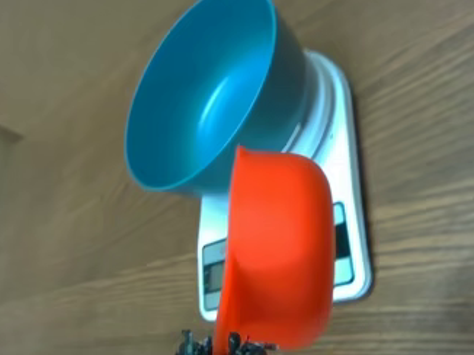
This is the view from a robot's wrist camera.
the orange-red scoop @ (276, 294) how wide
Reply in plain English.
The physical width of the orange-red scoop @ (276, 294) comes out to 1.1 in.
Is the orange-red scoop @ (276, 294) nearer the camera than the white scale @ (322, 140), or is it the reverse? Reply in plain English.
Of the white scale @ (322, 140) and the orange-red scoop @ (276, 294), the one nearer the lens is the orange-red scoop.
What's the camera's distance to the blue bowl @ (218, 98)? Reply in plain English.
Seen from the camera, the blue bowl @ (218, 98) lies at a depth of 16.7 in.
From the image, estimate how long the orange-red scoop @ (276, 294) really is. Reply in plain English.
At full length, the orange-red scoop @ (276, 294) measures close to 2.1 in.
